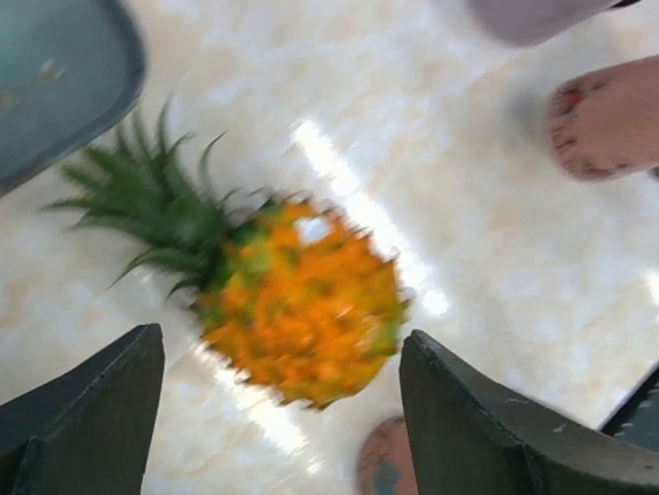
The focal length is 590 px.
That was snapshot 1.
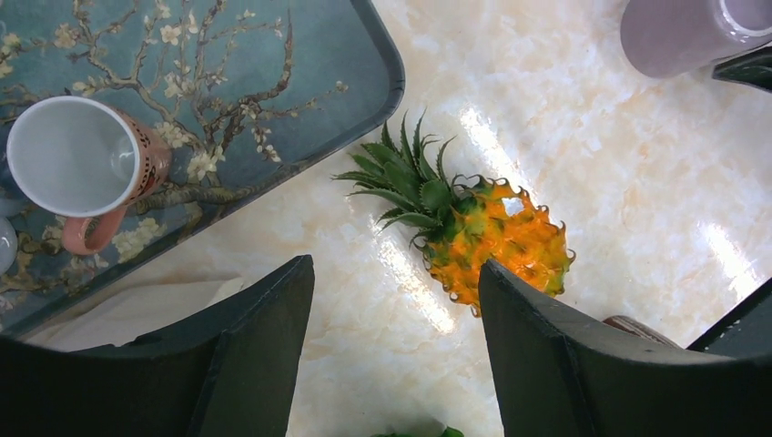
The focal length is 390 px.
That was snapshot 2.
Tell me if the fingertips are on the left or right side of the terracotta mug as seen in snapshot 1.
left
